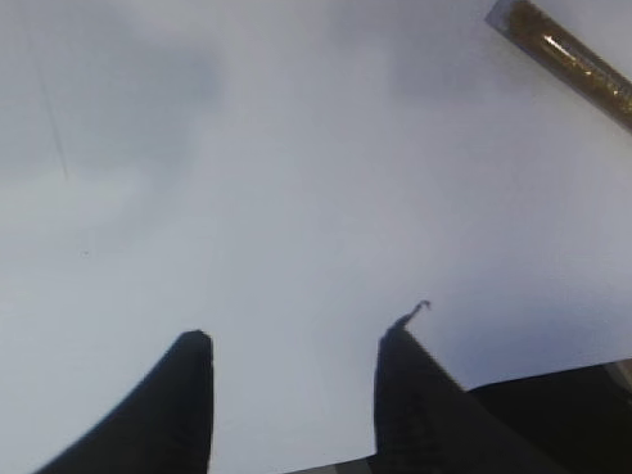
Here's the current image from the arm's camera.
The spot at pixel (8, 403) appears at a camera distance of 260 mm.
The spot at pixel (569, 216) appears at a camera distance of 281 mm.
The spot at pixel (383, 288) appears at a camera distance of 275 mm.
The spot at pixel (190, 265) appears at a camera distance of 258 mm.
